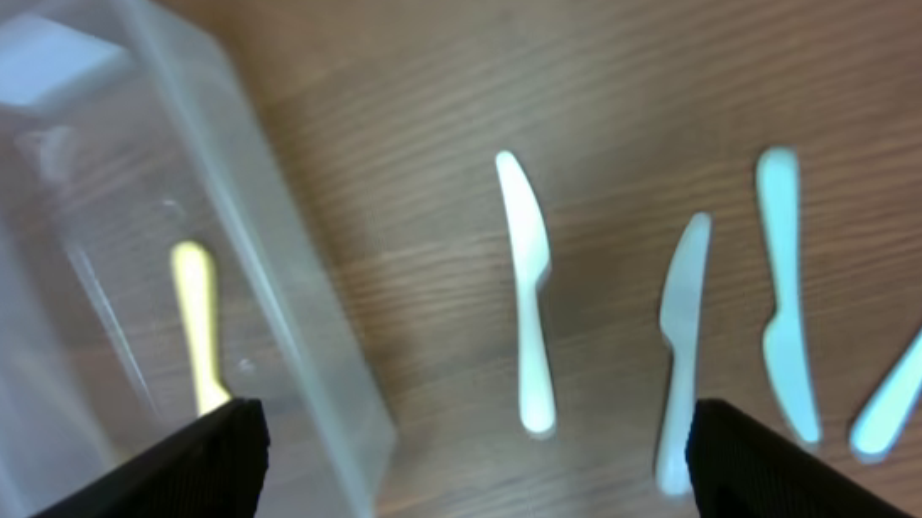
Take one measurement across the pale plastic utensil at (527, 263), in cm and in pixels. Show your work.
True size ~ 17.4 cm
Opposite edges: (518, 164), (544, 438)
Apparent size = sqrt((544 - 518)**2 + (438 - 164)**2) = 275 px
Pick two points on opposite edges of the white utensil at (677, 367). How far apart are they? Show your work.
True size ~ 17.2 cm
Opposite edges: (667, 495), (689, 222)
Apparent size = sqrt((689 - 667)**2 + (495 - 222)**2) = 274 px
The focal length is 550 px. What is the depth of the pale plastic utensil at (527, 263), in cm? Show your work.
Depth = focal length * true size / apparent size = 550 * 17.4 / 275 = 34.8 cm
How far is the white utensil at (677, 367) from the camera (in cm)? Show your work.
Depth = focal length * true size / apparent size = 550 * 17.2 / 274 = 34.5 cm
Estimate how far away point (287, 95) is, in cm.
34.7
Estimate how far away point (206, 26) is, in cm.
34.9
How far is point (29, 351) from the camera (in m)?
0.392
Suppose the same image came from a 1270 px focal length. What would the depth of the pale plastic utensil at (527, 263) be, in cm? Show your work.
Depth = focal length * true size / apparent size = 1270 * 17.4 / 275 = 80.4 cm
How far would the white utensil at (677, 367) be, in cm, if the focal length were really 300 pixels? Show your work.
Depth = focal length * true size / apparent size = 300 * 17.2 / 274 = 18.8 cm
